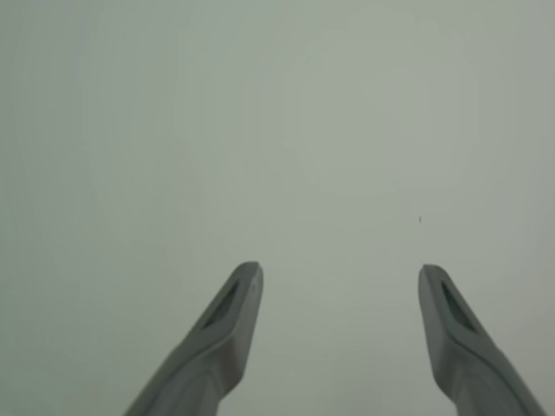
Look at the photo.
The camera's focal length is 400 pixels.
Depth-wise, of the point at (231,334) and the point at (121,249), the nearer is the point at (231,334).
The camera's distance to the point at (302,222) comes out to 62.0 centimeters.
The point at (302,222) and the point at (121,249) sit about 33.5 centimeters from each other.
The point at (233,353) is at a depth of 8.5 centimeters.
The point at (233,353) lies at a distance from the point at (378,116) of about 52.4 centimeters.
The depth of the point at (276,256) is 64.2 centimeters.
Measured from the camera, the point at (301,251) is 62.7 centimeters away.
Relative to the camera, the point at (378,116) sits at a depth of 56.1 centimeters.
